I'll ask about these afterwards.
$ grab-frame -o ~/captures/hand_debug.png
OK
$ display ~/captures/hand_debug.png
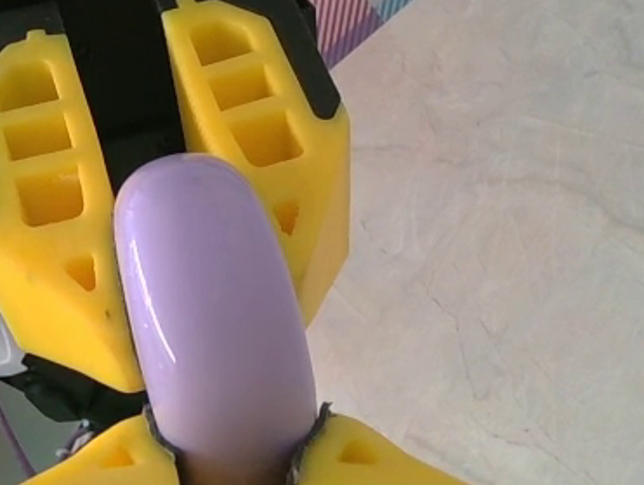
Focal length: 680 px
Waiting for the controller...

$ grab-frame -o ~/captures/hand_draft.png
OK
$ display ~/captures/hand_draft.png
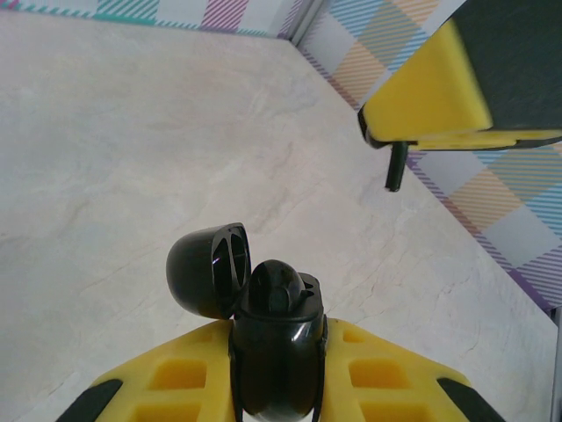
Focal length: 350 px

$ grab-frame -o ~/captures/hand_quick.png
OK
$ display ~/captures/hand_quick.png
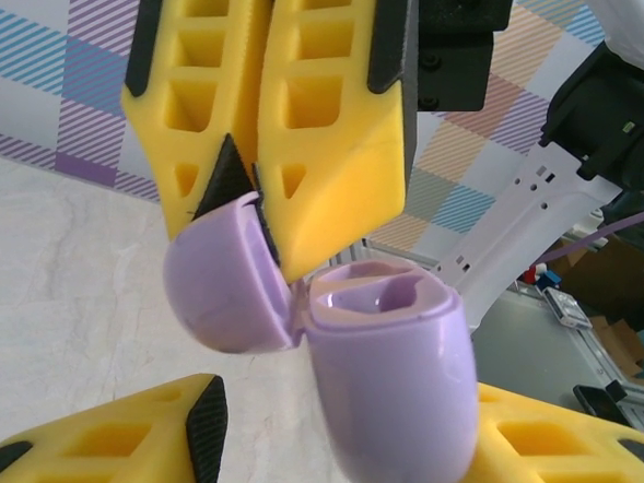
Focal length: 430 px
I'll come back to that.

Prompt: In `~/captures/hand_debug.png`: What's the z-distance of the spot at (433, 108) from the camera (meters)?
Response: 0.615 meters.

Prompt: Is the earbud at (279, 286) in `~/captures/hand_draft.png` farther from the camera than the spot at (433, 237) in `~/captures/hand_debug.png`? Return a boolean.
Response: False

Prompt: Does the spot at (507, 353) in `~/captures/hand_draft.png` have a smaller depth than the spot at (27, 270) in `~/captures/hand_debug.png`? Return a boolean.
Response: False

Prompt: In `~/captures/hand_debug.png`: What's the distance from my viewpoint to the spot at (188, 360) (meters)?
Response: 0.075 meters.

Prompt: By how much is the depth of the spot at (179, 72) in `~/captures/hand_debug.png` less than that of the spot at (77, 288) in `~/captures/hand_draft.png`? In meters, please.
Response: 0.116 meters.

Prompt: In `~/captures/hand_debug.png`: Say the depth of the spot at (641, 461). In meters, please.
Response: 0.376 meters.

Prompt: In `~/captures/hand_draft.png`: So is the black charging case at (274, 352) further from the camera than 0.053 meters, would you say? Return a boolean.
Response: True

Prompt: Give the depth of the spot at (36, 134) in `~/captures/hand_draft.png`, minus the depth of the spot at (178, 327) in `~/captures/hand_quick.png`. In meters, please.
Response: -0.184 meters.

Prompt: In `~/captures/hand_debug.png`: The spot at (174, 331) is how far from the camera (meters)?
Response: 0.076 meters.

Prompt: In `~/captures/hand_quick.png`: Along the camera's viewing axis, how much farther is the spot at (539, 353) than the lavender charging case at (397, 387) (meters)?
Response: 0.687 meters.

